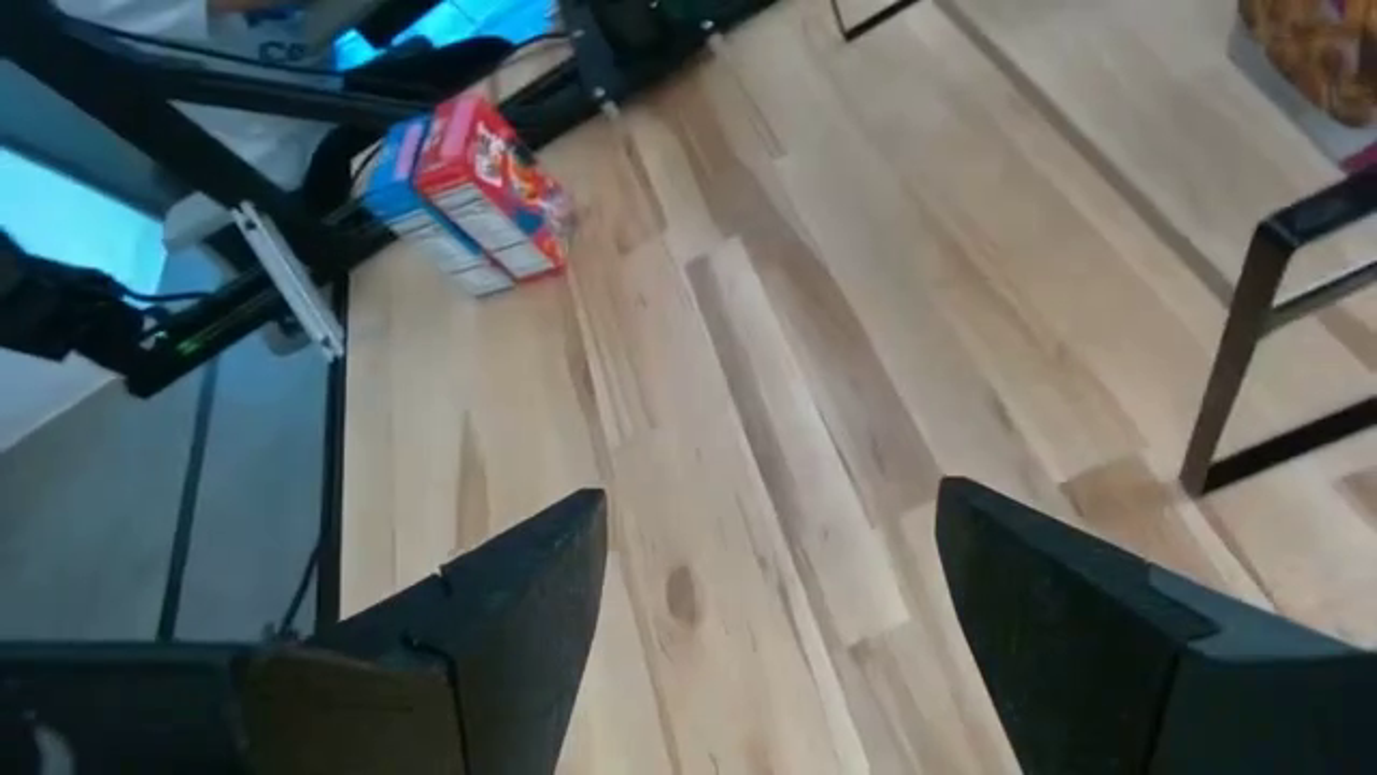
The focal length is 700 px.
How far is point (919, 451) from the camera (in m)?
0.363
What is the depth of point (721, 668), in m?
0.355
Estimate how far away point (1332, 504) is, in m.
0.280
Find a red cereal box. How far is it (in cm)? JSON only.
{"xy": [480, 179], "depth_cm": 47.1}
